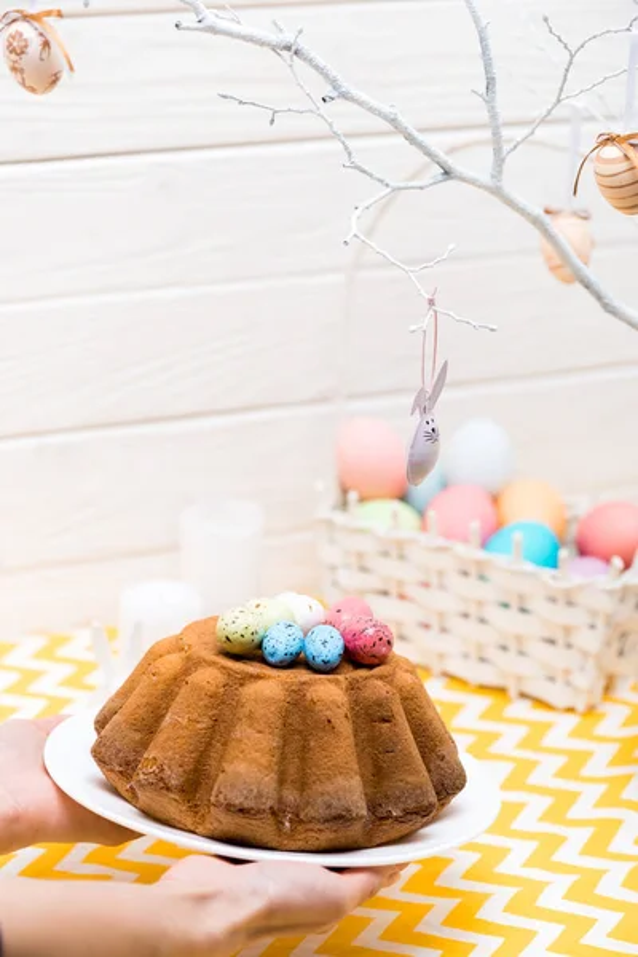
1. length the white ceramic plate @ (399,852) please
about 0.9 feet
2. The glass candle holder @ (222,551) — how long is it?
about 0.3 feet
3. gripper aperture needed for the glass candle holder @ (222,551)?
about 0.2 feet
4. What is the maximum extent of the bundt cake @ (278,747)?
about 0.7 feet
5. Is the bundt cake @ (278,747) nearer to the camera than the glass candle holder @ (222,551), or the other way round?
the bundt cake
